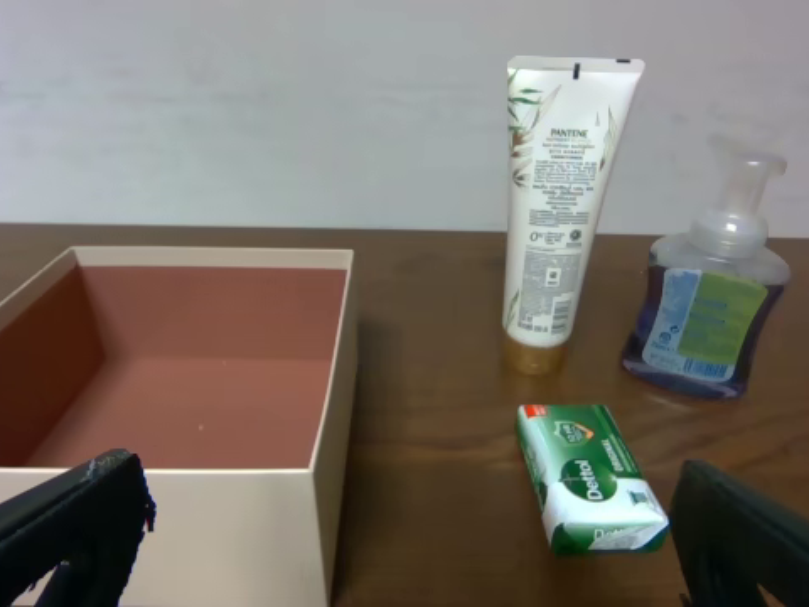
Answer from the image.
If the camera pans steadily, which direction, left or right, keeps the soap box at <602, 515> in view the longest?
Answer:
Right
After flipping this image so top swaps with bottom, is the soap box at <602, 515> on the right or left?
Answer:
Right
Would telling the robot to swing its gripper leftward in the camera frame send it away from it or toward it, with respect to the tube?
Answer:
Away from it
